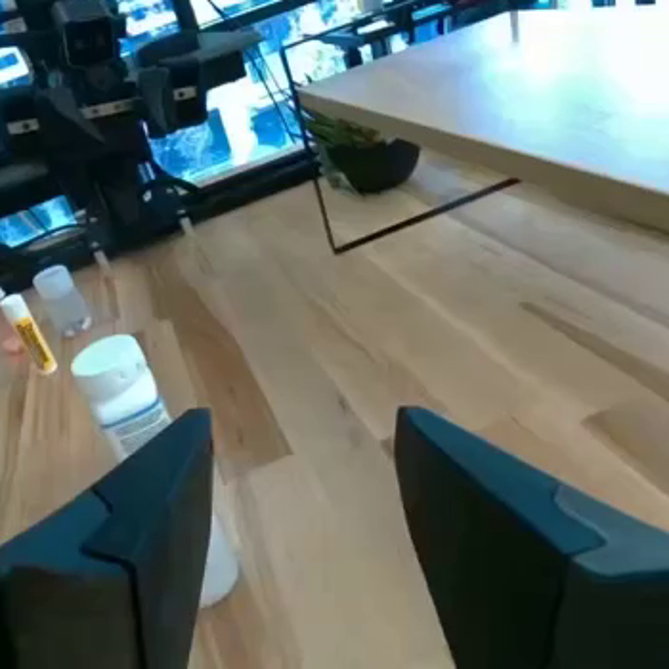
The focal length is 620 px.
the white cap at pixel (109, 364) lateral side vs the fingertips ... left
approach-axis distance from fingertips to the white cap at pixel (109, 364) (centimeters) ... 21
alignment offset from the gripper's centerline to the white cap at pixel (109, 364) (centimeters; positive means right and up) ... -9, -8
